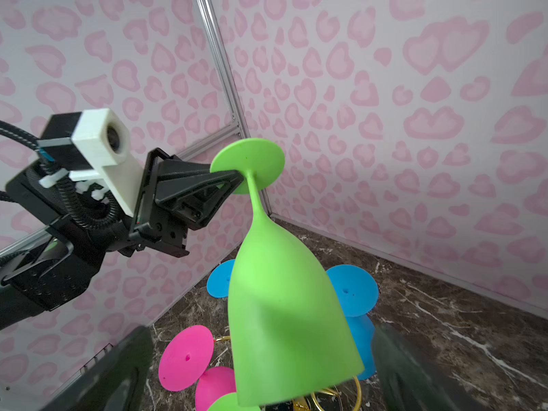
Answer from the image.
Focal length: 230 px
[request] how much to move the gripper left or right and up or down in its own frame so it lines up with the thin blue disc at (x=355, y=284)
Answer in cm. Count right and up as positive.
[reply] [13.1, -14.1]
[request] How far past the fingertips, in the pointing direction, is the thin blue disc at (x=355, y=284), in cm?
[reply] 17.1
